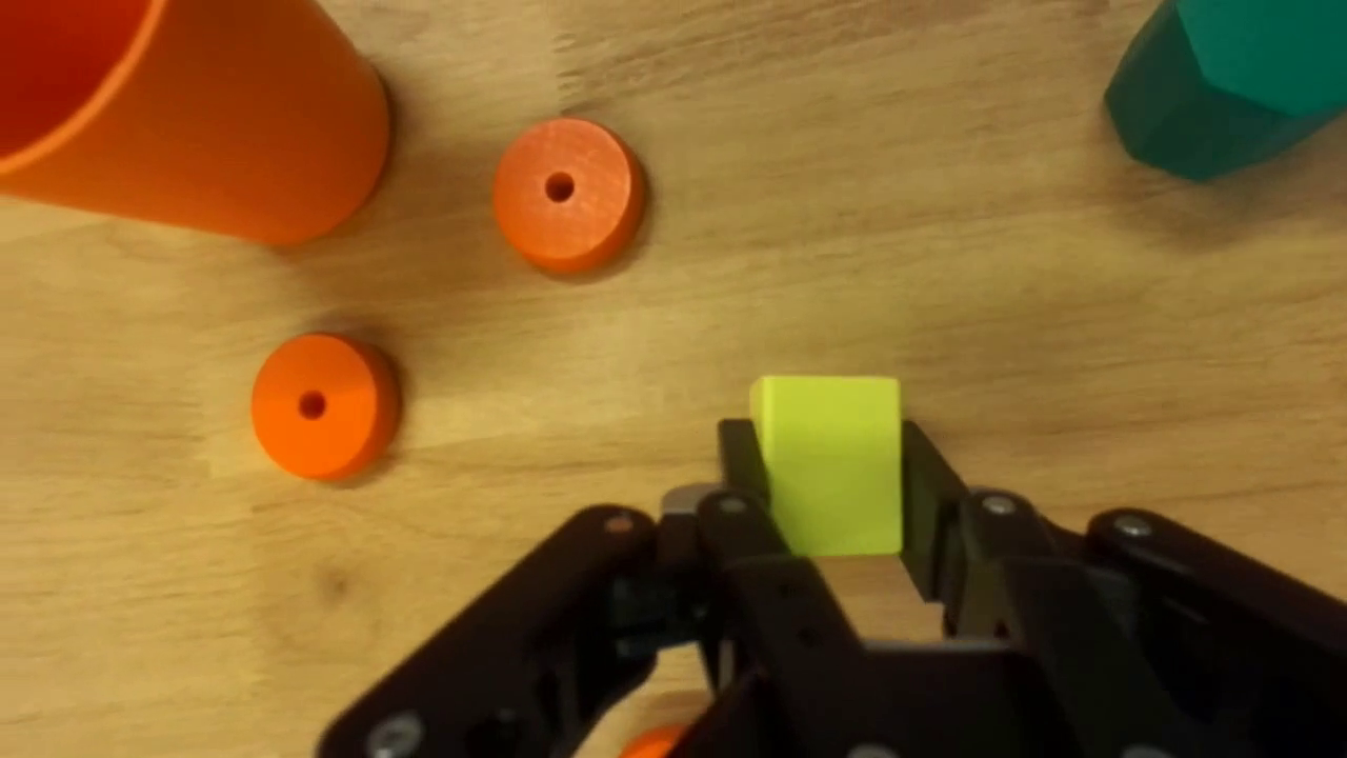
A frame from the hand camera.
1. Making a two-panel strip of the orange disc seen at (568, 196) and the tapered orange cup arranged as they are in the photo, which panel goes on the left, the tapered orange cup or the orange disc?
the tapered orange cup
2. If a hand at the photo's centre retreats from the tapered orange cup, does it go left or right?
right
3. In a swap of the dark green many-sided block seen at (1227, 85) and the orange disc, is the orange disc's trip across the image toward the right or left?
right
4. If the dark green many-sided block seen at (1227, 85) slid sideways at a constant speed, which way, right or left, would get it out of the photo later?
left
